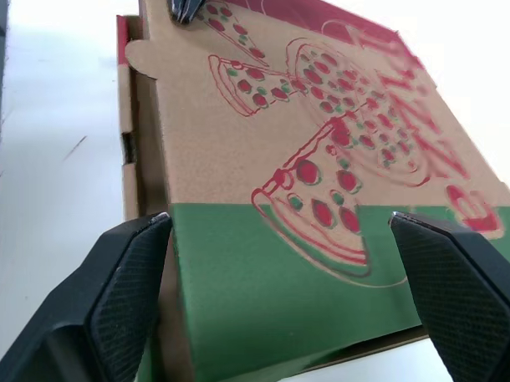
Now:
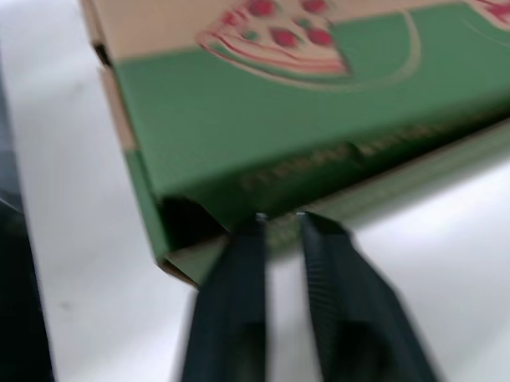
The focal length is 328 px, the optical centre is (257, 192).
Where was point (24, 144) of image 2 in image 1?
[11, 184]
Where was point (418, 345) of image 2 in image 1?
on the gripper
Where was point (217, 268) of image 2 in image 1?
on the gripper
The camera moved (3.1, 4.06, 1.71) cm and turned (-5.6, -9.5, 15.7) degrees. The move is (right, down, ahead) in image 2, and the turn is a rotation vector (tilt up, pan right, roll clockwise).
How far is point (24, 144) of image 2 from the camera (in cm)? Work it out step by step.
In image 1: (11, 184)
Lens distortion: small
Without the rotation = (11, 184) rotated by (5.6, 9.5, -15.7) degrees = (89, 208)
Shift in x = 89 − 24 = 65 px
Pixels from centre = 89 − 257 = -168 px
Depth = (focal length × move right − pixels from centre × move ahead) / shift = (328 × 3.1 − (-168) × 1.71) / 65 = (1016.8 − (-287.28)) / 65 = 1304.08 / 65 = 20.1 cm
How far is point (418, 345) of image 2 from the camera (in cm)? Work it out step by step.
In image 1: it moves with the camera, so can't triangulate
Depth ≈ 6.1 cm
